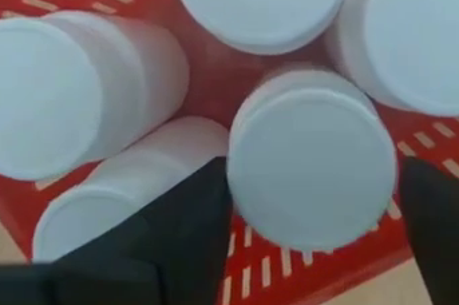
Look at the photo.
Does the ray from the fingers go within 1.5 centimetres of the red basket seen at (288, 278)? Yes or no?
No.

